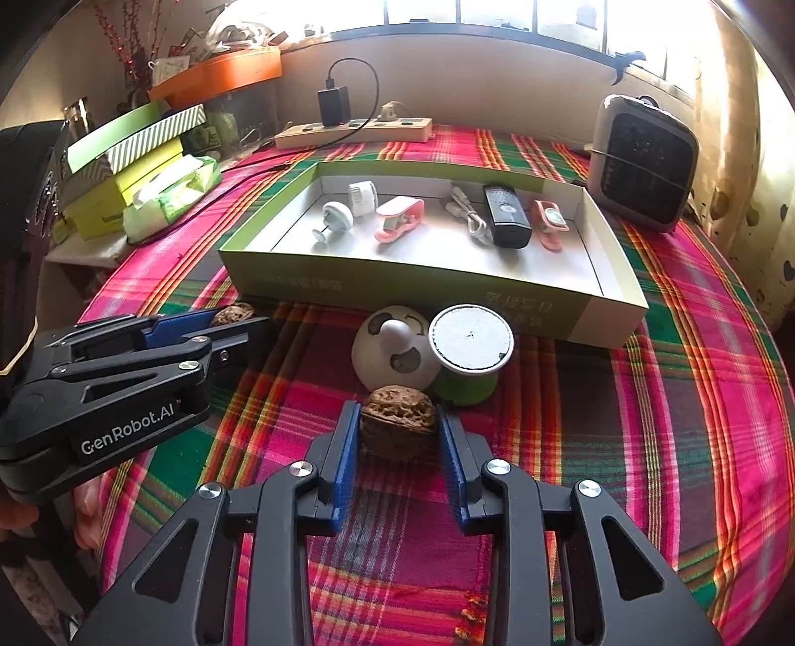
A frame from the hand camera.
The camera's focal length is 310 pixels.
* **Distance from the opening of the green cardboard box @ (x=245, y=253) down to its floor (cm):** 3.6
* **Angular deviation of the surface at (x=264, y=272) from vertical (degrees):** 0
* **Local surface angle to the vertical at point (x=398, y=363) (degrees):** 69
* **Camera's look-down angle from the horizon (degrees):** 49
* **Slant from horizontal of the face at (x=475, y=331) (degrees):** 2
